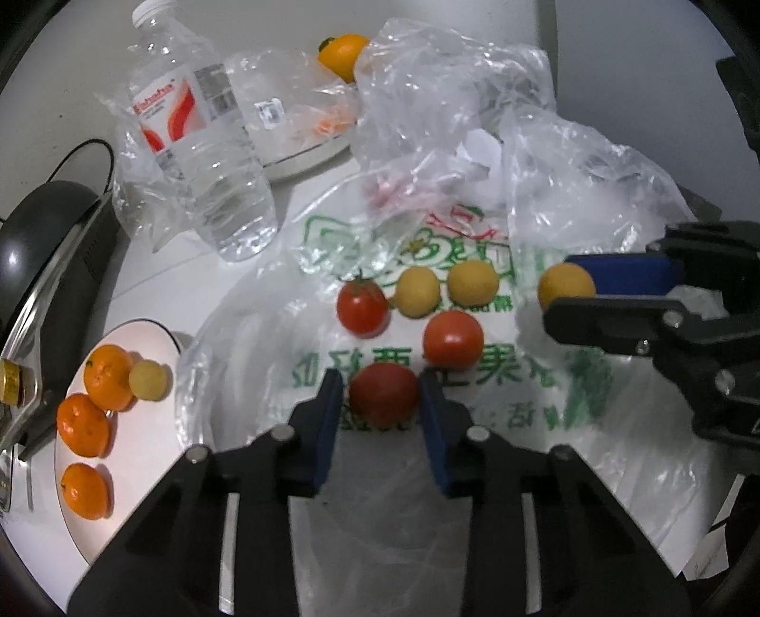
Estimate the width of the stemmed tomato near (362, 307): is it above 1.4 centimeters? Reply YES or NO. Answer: YES
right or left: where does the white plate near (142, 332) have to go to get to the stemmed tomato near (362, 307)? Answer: right
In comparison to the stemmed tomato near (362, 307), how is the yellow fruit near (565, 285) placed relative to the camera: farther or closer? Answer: closer
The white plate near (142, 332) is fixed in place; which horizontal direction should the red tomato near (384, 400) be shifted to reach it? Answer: left
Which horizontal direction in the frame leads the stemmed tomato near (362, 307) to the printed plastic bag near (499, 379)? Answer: right
